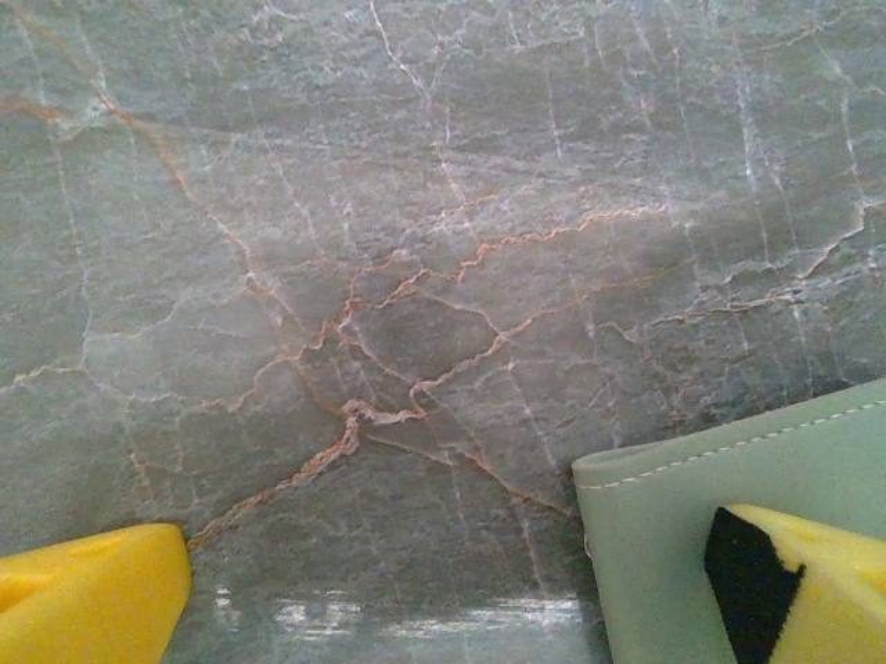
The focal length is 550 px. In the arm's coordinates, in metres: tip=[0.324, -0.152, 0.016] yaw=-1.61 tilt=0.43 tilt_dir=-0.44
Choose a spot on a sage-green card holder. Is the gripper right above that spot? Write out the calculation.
Sage-green card holder: pixel (807, 459)
Spot straight below the gripper: (437, 520)
Error right in the image: about 0.064 m
Error up in the image: about 0.012 m
Image right, in the arm's axes = (cos(yaw), sin(yaw)) = (cos(-1.61), sin(-1.61)) = (-0.039, -0.999)
Image up, in the arm's axes = (-sin(yaw), cos(yaw)) = (0.999, -0.039)
Move = error right * image right + error up * image up = 0.064 * (-0.039, -0.999) + 0.012 * (0.999, -0.039) = (0.009, -0.064) m
New position = tip + move = (0.324, -0.152) + (0.009, -0.064) = (0.333, -0.216) m
Length of the move = sqrt(0.009^2 + (-0.064)^2) = 0.065 m
Lined up (within 0.02 m)? 0.065 >= 0.02, so no
